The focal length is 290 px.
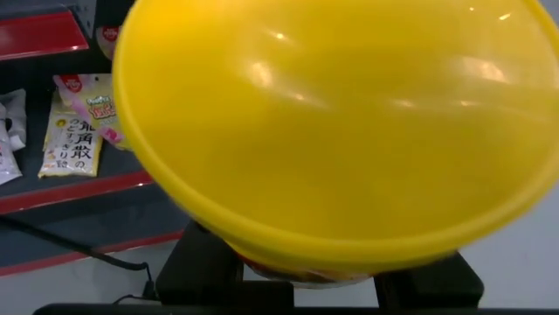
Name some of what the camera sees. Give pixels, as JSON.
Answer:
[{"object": "yellow-lidded can", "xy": [332, 122]}]

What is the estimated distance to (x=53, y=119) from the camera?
71.1 centimetres

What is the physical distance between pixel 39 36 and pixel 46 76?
0.51m

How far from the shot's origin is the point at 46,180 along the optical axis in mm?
671

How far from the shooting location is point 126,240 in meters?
1.01

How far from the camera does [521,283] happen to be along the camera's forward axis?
3.207 feet

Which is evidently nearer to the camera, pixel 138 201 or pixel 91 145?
pixel 91 145

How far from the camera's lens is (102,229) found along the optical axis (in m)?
1.02

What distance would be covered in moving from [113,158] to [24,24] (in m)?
0.42

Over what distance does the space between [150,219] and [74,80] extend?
1.979 ft

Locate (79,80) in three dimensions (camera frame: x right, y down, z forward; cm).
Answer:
(-39.5, -15.6, 56.9)

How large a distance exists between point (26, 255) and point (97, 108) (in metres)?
0.76

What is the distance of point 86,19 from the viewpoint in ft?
1.10

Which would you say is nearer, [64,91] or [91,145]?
[64,91]

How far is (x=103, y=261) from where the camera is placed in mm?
1020

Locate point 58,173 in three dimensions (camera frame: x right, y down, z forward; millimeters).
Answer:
(-508, 36, 660)

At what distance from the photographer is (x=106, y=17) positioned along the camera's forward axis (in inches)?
24.56

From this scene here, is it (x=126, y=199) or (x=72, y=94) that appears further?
(x=126, y=199)
